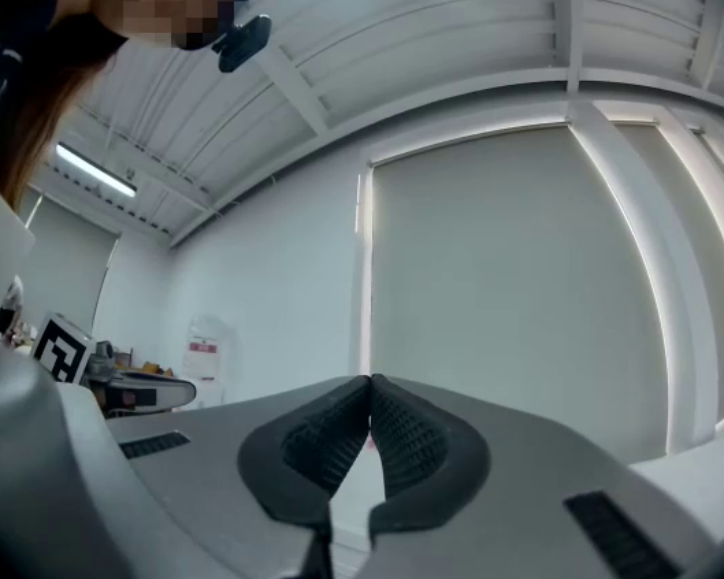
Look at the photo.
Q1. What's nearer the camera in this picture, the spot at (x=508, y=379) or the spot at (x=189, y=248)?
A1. spot at (x=508, y=379)

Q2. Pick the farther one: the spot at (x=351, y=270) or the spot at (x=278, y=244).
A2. spot at (x=278, y=244)

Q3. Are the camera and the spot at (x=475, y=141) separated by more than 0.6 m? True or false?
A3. True.

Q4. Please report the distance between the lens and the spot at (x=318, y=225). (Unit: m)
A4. 1.36

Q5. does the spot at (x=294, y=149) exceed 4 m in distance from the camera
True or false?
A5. False.

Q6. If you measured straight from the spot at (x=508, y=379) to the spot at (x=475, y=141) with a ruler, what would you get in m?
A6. 1.54

